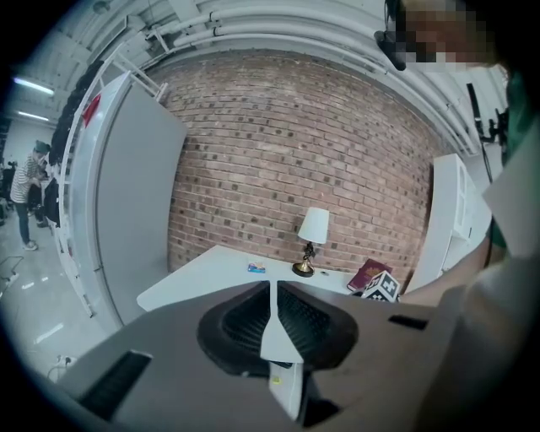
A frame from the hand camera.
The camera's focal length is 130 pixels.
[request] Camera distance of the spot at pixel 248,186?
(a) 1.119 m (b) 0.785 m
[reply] b
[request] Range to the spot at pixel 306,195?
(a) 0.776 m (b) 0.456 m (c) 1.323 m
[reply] a
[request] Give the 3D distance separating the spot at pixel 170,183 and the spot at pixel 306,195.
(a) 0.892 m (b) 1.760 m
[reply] a
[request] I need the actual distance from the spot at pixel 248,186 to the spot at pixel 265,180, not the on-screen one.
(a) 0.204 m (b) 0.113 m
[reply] b
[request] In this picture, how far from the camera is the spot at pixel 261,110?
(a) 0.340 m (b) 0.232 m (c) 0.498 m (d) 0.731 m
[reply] d
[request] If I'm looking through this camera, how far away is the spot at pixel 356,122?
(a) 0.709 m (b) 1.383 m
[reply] a
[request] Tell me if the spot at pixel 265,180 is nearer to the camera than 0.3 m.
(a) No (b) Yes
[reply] a
